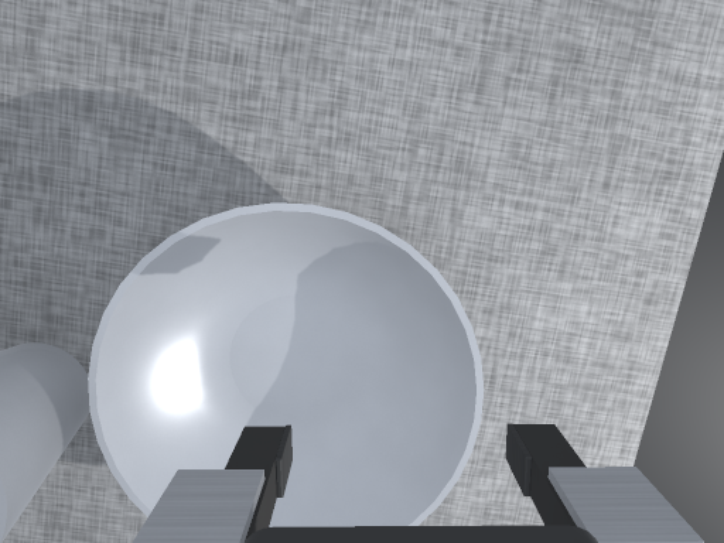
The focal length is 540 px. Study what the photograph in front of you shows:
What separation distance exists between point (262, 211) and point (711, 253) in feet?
0.715

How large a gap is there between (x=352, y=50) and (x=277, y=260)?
99 mm

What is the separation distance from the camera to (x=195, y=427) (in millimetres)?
253

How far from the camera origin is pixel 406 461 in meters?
0.248

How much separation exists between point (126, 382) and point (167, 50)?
0.145m

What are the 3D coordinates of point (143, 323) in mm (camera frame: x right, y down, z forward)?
(-92, 22, 227)

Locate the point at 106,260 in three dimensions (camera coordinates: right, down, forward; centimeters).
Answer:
(-12.0, -0.5, 25.2)

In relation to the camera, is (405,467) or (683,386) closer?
(405,467)

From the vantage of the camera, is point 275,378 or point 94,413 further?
point 275,378

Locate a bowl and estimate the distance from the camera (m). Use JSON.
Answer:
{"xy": [294, 357], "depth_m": 0.260}

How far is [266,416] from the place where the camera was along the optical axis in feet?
0.872

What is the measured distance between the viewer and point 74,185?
24.5cm

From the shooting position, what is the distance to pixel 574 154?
0.250 meters

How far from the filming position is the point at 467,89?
243mm

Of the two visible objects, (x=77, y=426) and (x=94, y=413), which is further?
(x=77, y=426)

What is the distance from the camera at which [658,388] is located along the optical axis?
0.904 feet

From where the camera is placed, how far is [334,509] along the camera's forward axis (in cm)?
25.0

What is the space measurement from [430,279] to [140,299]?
117 mm
